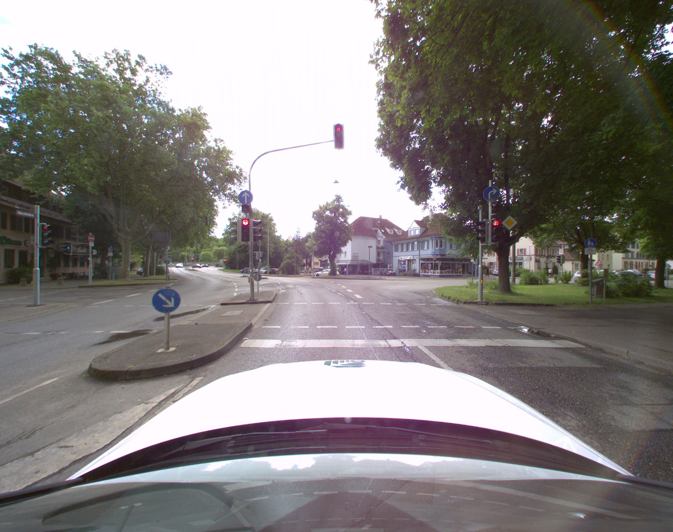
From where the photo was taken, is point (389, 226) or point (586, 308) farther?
point (389, 226)

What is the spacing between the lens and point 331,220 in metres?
33.5

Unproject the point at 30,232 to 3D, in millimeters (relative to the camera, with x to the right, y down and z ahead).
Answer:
(-29030, -2956, 23537)

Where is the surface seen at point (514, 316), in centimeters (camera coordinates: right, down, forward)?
(541, 158, 785)

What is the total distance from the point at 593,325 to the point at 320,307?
25.7ft

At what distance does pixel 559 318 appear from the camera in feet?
25.0

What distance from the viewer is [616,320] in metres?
7.49

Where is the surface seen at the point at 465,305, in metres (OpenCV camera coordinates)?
(4.98, 1.61, 10.06)

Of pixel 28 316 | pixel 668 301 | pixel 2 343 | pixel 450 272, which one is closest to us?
pixel 2 343

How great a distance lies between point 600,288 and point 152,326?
56.5 ft

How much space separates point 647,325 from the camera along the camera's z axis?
6.74m

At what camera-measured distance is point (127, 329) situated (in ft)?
21.1

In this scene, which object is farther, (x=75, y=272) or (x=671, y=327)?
(x=75, y=272)

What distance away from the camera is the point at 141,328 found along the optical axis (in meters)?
6.51

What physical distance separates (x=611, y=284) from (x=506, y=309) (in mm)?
9735

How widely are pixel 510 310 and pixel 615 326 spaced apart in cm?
263

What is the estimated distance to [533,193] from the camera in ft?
32.4

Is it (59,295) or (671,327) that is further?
(59,295)

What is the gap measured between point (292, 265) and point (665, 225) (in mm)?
40449

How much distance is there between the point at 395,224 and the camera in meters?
66.5

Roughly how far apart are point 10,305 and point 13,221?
1835 cm

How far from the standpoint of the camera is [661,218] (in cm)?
1663

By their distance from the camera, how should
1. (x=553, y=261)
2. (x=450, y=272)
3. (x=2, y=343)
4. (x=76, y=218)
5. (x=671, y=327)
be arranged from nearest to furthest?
(x=2, y=343), (x=671, y=327), (x=76, y=218), (x=450, y=272), (x=553, y=261)
